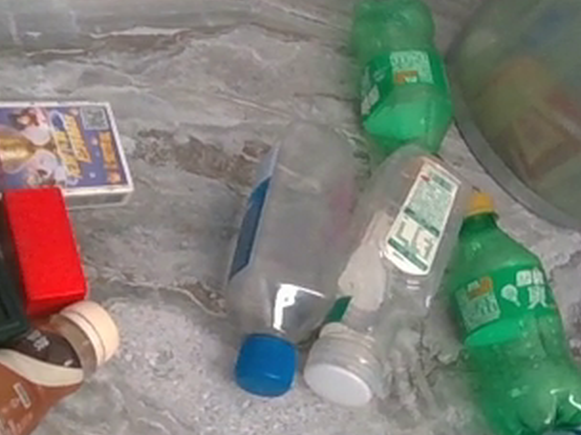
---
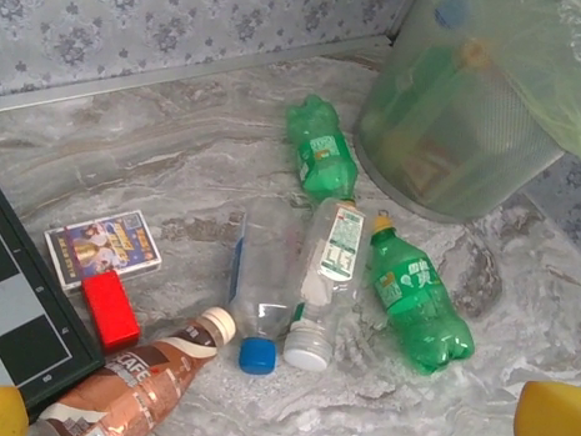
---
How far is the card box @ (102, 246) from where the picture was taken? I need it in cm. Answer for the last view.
42.6
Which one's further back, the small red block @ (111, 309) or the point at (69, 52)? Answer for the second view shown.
point at (69, 52)
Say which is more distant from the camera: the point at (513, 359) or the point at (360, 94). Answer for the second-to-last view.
point at (360, 94)
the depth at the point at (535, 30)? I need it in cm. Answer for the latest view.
38.7
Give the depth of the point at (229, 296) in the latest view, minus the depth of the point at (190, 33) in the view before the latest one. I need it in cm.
-8.4
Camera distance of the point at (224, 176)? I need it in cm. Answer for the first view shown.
47.1
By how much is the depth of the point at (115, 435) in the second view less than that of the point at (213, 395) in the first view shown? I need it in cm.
8.3
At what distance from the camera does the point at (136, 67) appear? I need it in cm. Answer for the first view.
48.1
